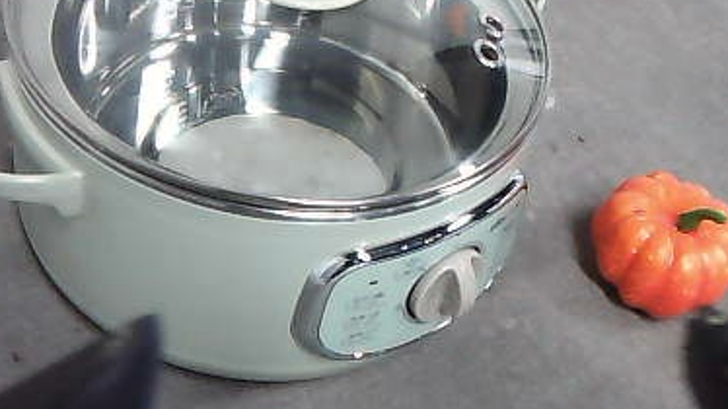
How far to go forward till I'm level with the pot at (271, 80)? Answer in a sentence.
Along the gripper's pointing direction, the pot at (271, 80) lies ahead of the fingertips by 39.0 cm.
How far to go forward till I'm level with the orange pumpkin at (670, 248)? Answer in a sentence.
Along the gripper's pointing direction, the orange pumpkin at (670, 248) lies ahead of the fingertips by 31.4 cm.
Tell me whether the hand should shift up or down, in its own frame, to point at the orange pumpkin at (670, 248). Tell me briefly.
Move the gripper down.
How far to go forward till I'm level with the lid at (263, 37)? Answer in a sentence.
Along the gripper's pointing direction, the lid at (263, 37) lies ahead of the fingertips by 37.8 cm.
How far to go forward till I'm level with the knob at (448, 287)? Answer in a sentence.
Along the gripper's pointing direction, the knob at (448, 287) lies ahead of the fingertips by 22.2 cm.
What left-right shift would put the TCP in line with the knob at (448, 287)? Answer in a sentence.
The lateral offset of the knob at (448, 287) from the gripper fingertips is 0.9 cm right.
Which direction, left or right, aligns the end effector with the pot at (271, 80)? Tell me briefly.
Measured against the claw, the pot at (271, 80) lies left.
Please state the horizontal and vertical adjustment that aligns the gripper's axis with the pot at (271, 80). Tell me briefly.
Move the gripper 9.2 cm left and 6.6 cm down.
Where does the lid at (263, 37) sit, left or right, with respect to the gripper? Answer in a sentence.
Horizontally, the lid at (263, 37) is offset from the gripper to the left.
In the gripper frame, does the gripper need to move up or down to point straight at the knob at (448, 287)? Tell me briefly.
It's down.
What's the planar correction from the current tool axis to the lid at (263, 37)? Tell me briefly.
Move 9.2 cm left and 3.8 cm down.
